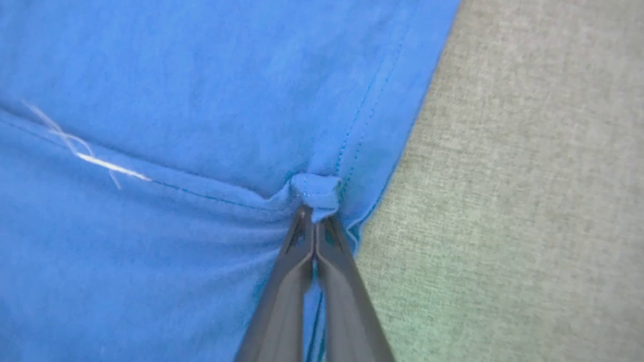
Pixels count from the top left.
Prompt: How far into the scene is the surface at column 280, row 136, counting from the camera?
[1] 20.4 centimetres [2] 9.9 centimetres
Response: [2] 9.9 centimetres

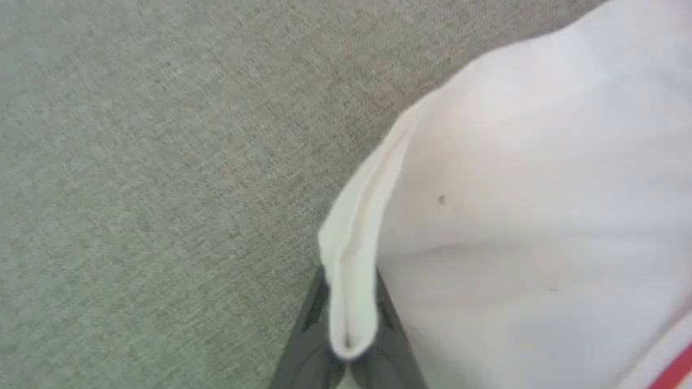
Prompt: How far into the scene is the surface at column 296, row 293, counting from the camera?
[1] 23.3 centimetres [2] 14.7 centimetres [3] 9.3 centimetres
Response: [3] 9.3 centimetres

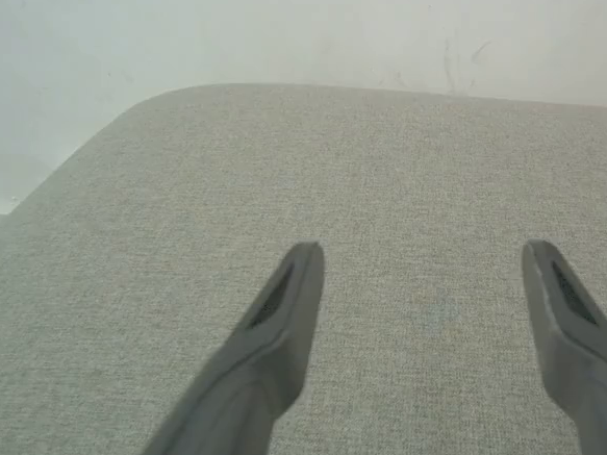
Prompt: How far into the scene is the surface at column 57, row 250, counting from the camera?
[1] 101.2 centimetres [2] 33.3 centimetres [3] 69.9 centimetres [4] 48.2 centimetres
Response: [2] 33.3 centimetres

